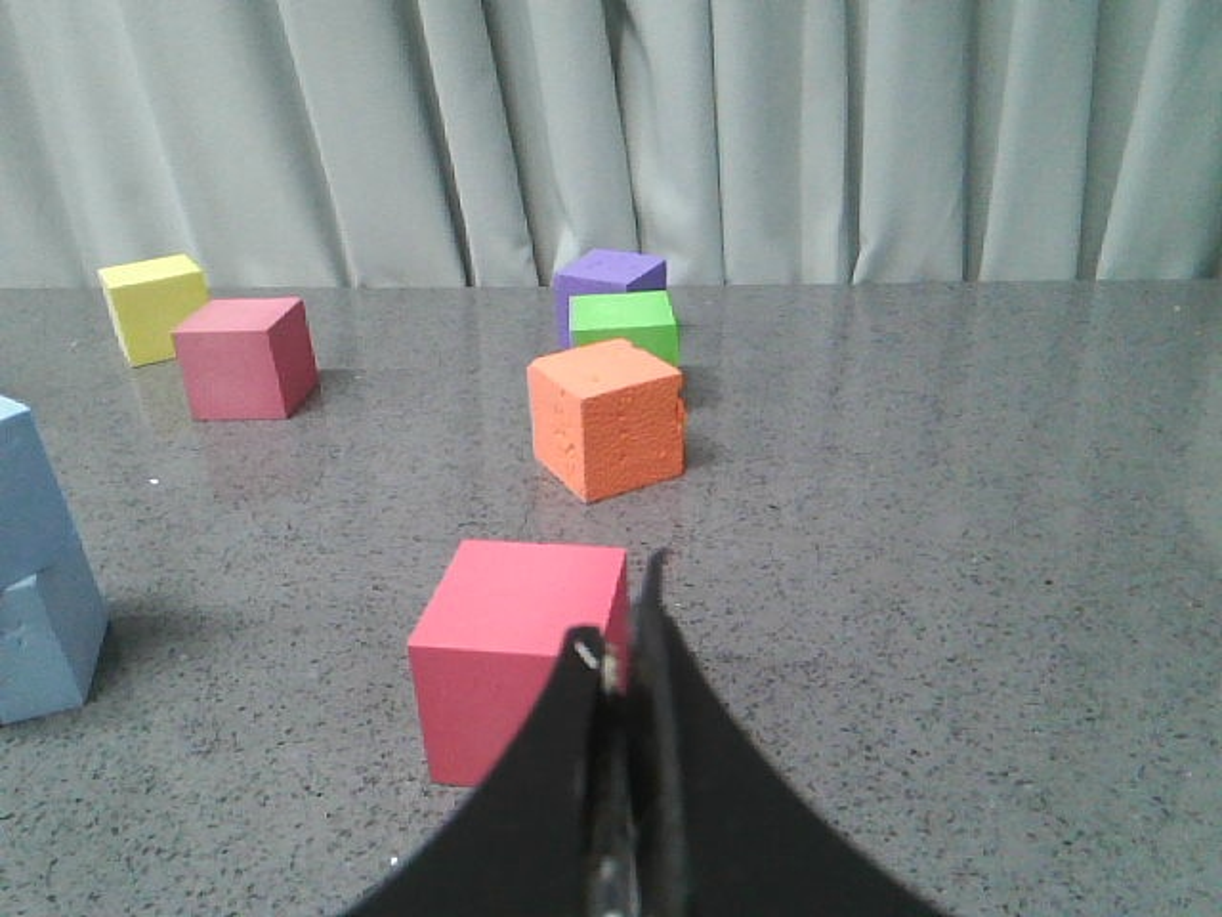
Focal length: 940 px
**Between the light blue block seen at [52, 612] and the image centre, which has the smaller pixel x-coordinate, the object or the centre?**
the object

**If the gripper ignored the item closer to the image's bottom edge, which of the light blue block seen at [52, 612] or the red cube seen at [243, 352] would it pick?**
the red cube

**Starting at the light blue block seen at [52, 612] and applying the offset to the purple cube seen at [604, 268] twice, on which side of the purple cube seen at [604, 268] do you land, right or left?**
right

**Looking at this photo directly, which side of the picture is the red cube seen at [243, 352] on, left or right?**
left

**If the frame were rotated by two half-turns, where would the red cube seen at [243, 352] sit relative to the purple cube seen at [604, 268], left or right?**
left

